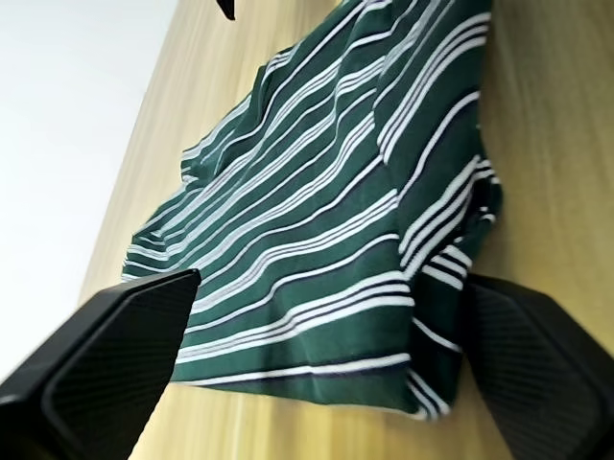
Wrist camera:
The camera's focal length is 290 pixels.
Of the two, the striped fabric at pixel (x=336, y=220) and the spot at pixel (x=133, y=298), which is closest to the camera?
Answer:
The spot at pixel (x=133, y=298)
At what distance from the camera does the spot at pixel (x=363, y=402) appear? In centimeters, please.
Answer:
9cm
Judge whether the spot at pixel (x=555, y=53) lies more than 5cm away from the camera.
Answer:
Yes
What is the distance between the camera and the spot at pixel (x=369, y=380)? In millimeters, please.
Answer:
89mm
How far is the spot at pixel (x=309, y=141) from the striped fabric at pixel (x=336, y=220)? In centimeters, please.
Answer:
7cm
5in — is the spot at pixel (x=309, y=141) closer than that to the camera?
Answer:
No
